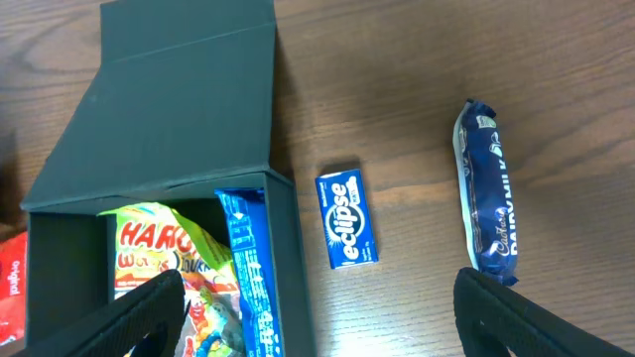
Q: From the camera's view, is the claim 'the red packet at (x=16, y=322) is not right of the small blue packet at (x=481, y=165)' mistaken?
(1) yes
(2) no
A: (2)
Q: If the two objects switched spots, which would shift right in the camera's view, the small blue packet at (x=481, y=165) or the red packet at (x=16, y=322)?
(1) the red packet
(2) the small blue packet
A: (1)
